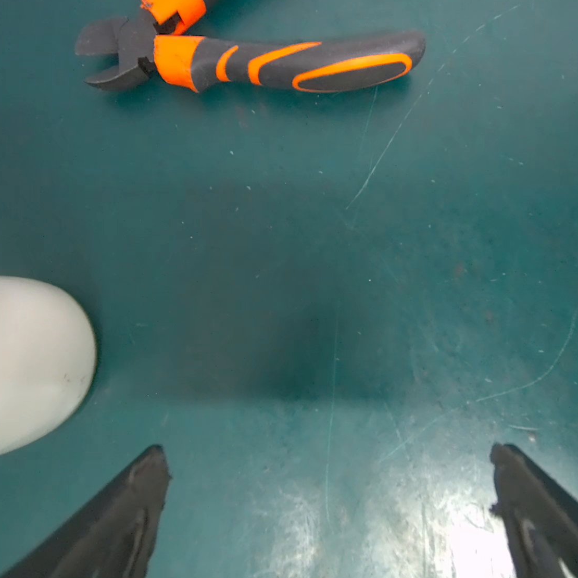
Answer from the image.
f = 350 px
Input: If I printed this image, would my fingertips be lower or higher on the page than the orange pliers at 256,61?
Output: Lower
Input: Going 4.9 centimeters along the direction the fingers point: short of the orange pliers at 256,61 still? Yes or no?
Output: Yes
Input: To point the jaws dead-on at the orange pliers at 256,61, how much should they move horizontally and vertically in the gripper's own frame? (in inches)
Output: 1.2 inches to the left and 3.8 inches up
